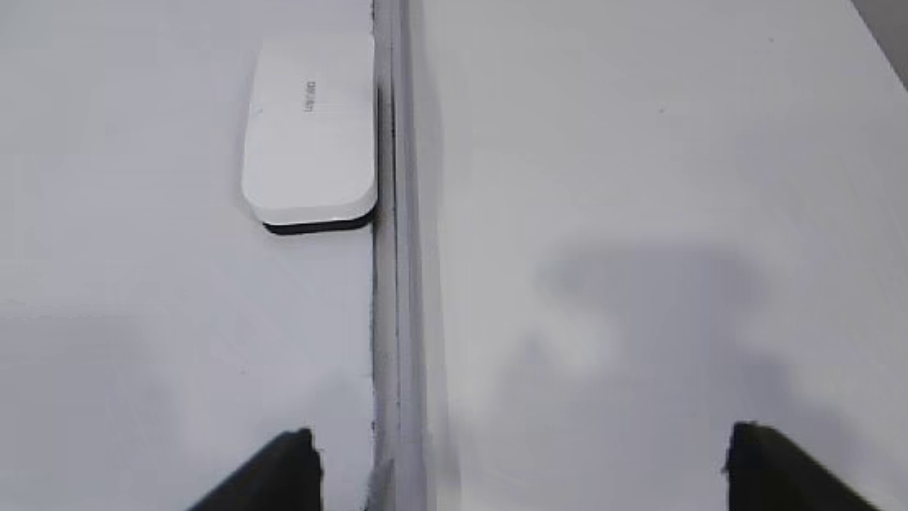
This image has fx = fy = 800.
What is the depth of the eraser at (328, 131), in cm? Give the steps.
Actual size ~ 6.2 cm
Edges: (246, 133), (375, 131)
Apparent size = sqrt((375 - 246)**2 + (133 - 131)**2) = 129 px
Distance = focal length * actual size / apparent size = 800 * 6.2 / 129 = 38.4 cm
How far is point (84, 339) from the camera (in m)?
0.358
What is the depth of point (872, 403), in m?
0.348
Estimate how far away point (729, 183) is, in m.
0.427
